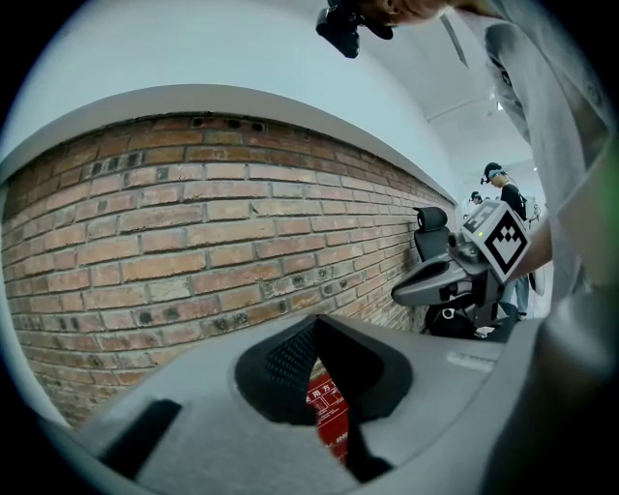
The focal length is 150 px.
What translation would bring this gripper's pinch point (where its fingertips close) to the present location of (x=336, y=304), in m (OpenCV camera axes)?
(0.080, 0.168, 0.417)

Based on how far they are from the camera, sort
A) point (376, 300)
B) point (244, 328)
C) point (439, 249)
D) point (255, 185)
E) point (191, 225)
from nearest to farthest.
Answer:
point (191, 225)
point (244, 328)
point (255, 185)
point (376, 300)
point (439, 249)

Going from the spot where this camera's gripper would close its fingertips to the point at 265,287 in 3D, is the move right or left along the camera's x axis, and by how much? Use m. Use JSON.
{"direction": "left", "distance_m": 0.142}

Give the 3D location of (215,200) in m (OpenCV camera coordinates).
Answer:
(-0.257, -0.119, 0.334)

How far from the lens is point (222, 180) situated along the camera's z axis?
1.135 ft

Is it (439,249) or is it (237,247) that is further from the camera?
(439,249)

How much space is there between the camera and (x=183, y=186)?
28.8 cm

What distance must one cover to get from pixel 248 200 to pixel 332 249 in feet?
1.07

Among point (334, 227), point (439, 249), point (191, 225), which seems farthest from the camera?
point (439, 249)

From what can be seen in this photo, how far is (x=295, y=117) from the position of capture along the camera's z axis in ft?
1.24

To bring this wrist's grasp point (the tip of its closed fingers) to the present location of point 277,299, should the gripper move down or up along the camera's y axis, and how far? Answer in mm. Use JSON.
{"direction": "down", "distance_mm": 106}

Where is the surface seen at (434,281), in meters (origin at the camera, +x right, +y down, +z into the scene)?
(0.155, 0.046, 0.151)

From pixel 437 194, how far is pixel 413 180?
0.96 meters

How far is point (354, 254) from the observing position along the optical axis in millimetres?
589

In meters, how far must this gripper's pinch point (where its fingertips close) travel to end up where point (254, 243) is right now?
0.33

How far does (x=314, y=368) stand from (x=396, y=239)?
772 millimetres

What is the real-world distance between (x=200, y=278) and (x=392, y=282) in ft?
2.80

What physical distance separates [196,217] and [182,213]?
0.130 feet

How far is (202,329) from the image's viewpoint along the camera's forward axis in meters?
0.29

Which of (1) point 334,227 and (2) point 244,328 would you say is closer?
(2) point 244,328

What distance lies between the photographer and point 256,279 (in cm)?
38.4

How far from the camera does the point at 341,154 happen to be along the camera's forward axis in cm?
58.9

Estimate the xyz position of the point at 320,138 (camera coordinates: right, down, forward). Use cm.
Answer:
(3.3, -44.6, 52.9)

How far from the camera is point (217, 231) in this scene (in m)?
0.34

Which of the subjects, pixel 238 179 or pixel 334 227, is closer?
pixel 238 179

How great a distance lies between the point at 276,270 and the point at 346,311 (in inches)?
13.44

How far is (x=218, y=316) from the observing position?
12.66 inches
